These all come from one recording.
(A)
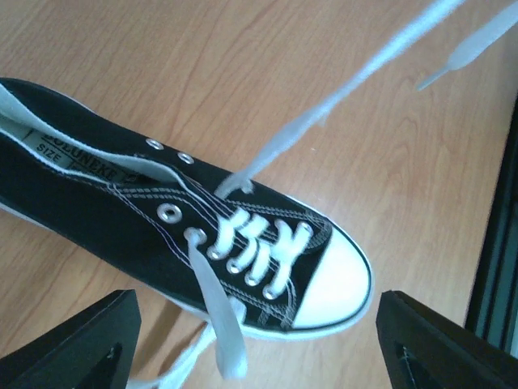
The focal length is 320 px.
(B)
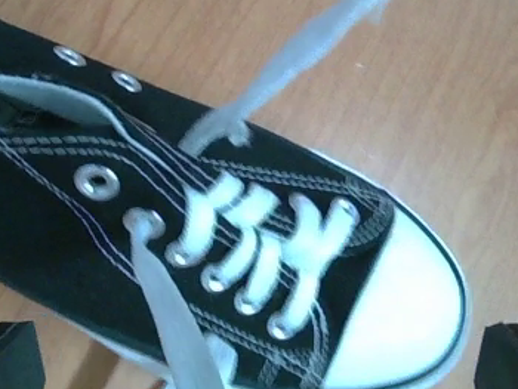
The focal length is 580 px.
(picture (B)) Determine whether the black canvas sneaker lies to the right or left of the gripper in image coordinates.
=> left
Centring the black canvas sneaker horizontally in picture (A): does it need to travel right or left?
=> right
